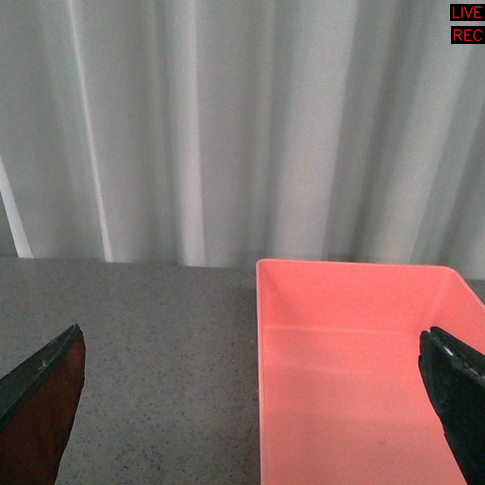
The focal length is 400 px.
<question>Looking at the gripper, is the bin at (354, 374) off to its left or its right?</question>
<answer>Right</answer>
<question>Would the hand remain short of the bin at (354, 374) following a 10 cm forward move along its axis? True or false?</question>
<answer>True</answer>
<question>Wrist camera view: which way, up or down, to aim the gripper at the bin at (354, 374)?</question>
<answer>Down</answer>
